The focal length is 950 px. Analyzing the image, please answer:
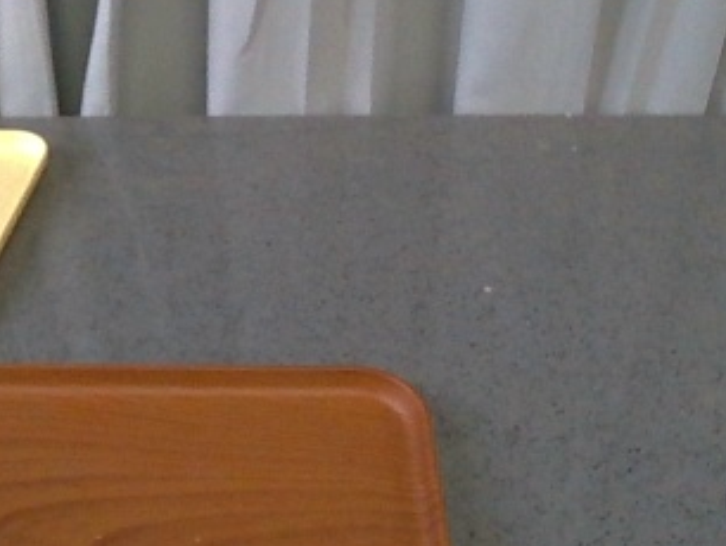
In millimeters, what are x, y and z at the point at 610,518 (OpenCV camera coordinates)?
(102, 102, 408)

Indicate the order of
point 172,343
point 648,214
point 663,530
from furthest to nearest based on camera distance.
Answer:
1. point 648,214
2. point 172,343
3. point 663,530

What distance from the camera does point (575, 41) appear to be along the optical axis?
0.656 m

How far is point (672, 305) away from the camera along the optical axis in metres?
0.531

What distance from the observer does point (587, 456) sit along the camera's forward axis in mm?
434

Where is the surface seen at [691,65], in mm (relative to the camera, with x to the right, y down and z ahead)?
(225, -144, 674)

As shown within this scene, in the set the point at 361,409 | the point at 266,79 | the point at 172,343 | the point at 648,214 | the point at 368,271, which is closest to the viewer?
the point at 361,409

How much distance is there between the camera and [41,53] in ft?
2.162

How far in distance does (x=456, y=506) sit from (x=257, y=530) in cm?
8.5

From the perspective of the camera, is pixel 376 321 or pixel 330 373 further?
pixel 376 321

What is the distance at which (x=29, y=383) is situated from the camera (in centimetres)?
44.6

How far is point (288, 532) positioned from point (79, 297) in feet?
0.651

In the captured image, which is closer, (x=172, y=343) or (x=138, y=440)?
(x=138, y=440)

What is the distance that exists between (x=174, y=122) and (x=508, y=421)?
0.357m

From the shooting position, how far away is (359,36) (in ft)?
2.175

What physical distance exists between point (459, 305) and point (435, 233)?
71mm

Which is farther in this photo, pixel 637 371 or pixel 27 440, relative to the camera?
pixel 637 371

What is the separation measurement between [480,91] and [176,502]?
40.4cm

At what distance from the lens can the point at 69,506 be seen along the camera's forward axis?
1.272 feet

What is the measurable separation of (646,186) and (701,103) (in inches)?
4.04

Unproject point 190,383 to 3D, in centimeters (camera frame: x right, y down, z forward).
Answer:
(-8.3, 5.3, 45.0)

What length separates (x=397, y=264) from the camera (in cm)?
55.0

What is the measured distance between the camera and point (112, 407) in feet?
1.439
